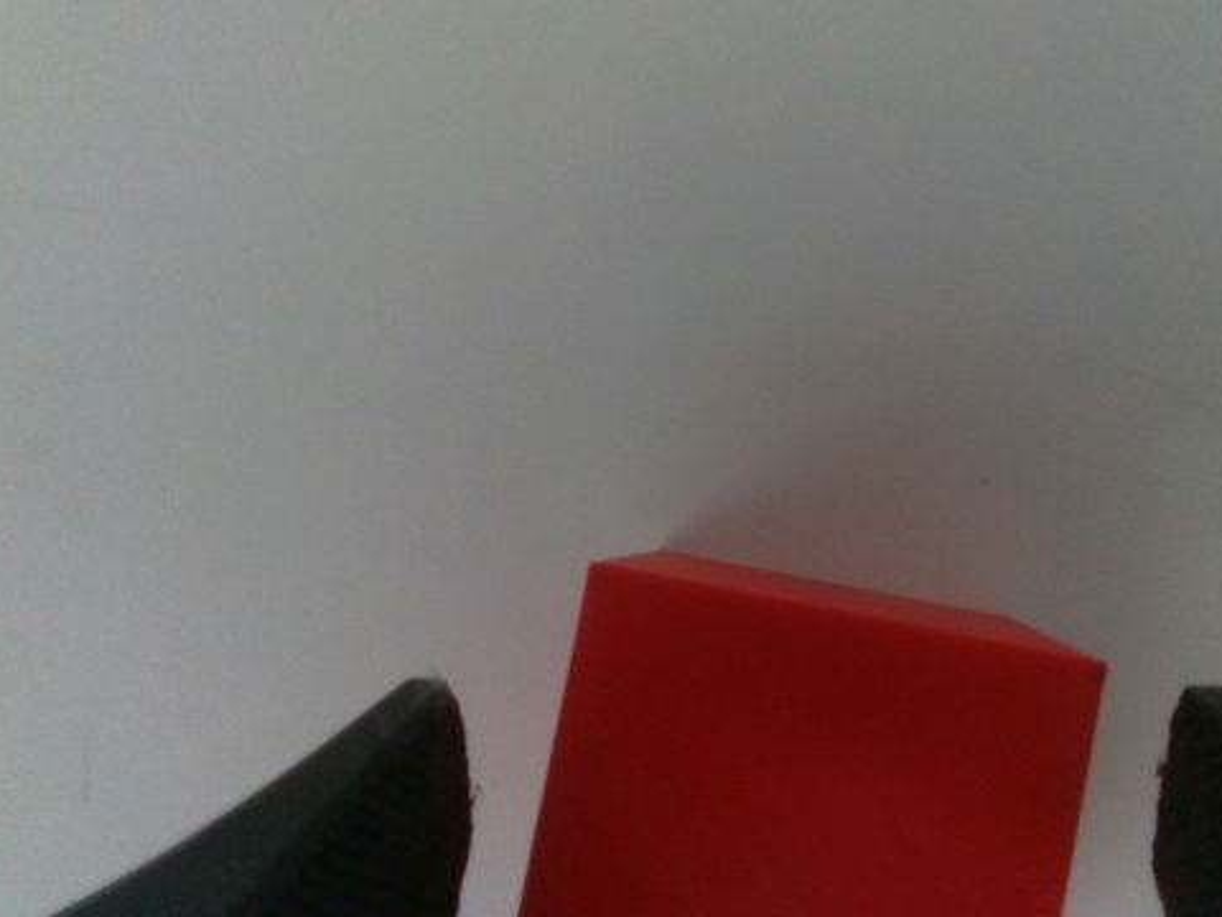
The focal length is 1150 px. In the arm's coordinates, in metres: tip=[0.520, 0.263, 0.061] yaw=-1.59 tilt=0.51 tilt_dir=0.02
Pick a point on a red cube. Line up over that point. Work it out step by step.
Red cube: at (815, 742)
Where the gripper would land: (805, 775)
Error right in the picture ≈ 0.000 m
Error up in the picture ≈ 0.005 m
Picture right, in the arm's axes = (cos(yaw), sin(yaw)) = (cos(-1.59), sin(-1.59)) = (-0.019, -1.000)
Picture up, in the arm's axes = (-sin(yaw), cos(yaw)) = (1.000, -0.019)
Move = error right * picture right + error up * picture up = 0.000 * (-0.019, -1.000) + 0.005 * (1.000, -0.019) = (0.005, 0.000) m
Goal = tip + move = (0.520, 0.263) + (0.005, 0.000) = (0.525, 0.263) m
Length of the move = sqrt(0.005^2 + 0.000^2) = 0.005 m
Lined up already (within 0.02 m)? 0.005 < 0.02, so yes
